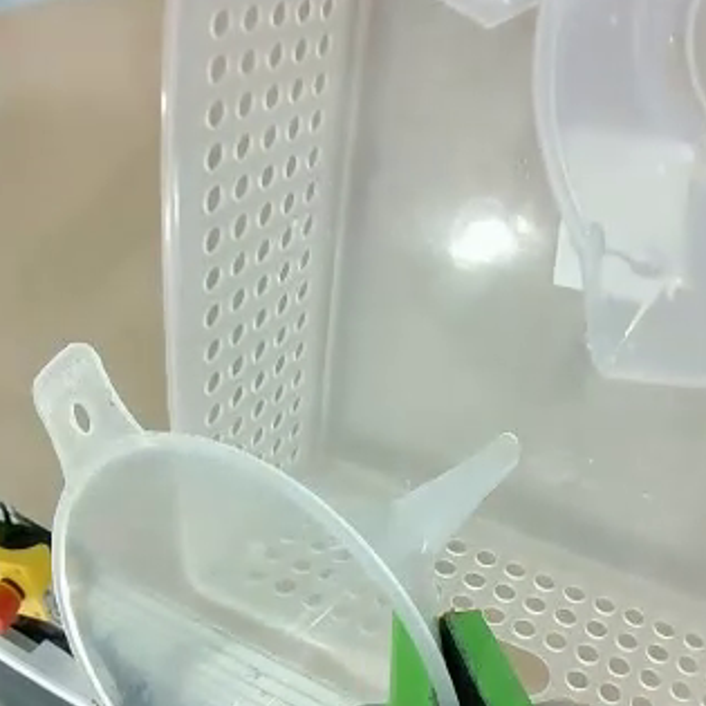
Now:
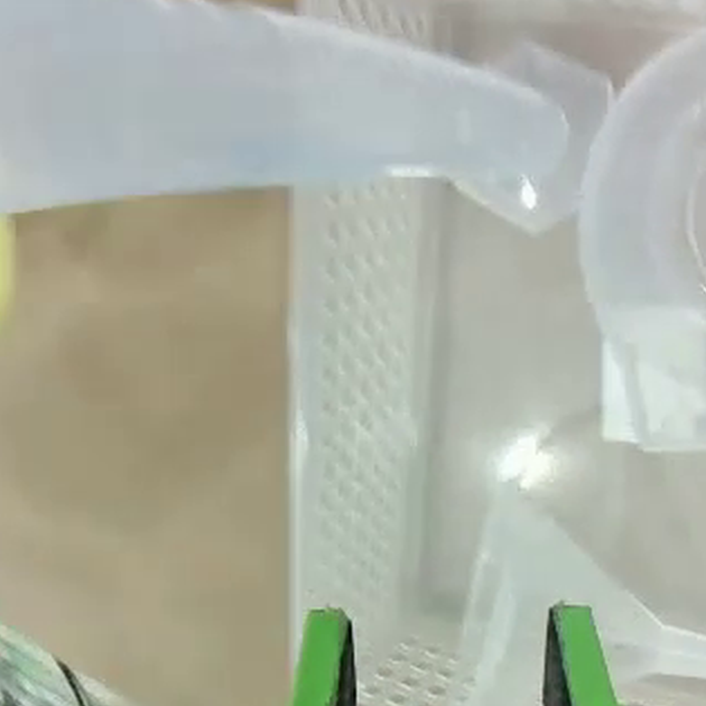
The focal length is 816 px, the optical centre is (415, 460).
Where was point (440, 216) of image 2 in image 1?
[371, 0]
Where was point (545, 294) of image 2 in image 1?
[497, 105]
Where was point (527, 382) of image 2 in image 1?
[468, 207]
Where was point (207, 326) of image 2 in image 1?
[96, 122]
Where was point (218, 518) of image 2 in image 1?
[114, 337]
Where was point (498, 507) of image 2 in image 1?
[425, 349]
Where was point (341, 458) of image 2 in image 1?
[233, 296]
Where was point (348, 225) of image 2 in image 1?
[244, 13]
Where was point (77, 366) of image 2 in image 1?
out of view
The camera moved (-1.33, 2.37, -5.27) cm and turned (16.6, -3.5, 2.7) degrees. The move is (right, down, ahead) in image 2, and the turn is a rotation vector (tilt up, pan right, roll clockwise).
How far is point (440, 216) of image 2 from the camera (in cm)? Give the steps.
Same point in image 1: (371, 0)
Lens distortion: too large to triangulate
Depth ≈ 30.1 cm
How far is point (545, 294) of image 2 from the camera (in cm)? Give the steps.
Same point in image 1: (497, 105)
Lens distortion: too large to triangulate
Depth ≈ 29.5 cm
